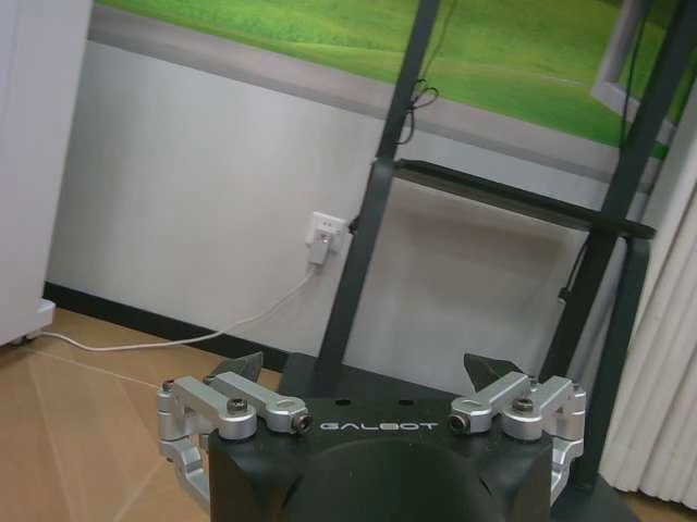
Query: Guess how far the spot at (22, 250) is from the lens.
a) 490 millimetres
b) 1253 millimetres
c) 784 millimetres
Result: c) 784 millimetres
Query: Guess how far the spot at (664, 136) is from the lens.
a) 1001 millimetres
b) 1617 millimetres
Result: a) 1001 millimetres
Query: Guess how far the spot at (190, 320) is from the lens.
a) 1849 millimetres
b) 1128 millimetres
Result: b) 1128 millimetres
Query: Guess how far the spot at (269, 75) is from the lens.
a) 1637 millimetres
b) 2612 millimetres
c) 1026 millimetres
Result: c) 1026 millimetres
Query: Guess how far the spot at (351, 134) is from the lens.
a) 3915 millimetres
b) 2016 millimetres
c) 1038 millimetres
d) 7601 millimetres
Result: c) 1038 millimetres
